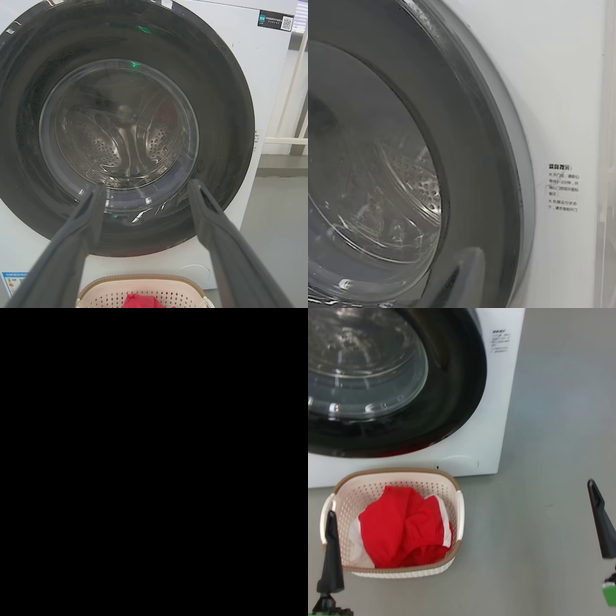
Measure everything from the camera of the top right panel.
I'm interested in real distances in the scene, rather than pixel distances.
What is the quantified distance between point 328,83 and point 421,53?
0.160m

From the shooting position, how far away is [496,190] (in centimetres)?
34.3

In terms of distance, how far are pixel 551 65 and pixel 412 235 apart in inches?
9.78

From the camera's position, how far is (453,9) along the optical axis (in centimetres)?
37.4

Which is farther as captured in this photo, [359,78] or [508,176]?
[359,78]

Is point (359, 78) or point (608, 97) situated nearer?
point (608, 97)

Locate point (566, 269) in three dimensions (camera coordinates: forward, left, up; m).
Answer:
(0.384, -0.096, -0.108)

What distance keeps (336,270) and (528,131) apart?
32.0 cm

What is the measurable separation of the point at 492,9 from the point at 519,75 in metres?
0.056

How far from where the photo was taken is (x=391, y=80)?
384 mm

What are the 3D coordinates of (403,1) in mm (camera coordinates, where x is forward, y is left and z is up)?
(344, 41, 113)

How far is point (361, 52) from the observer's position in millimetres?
393

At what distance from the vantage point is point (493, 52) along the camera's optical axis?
1.204ft

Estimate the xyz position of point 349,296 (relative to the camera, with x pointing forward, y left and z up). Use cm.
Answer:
(52.0, 12.7, -16.5)

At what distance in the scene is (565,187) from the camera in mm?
364

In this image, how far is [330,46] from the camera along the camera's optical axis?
0.439 metres

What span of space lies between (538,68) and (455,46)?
0.221ft

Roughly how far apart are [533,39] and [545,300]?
241 millimetres

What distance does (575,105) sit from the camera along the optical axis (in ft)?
1.128

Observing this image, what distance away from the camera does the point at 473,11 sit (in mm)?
367
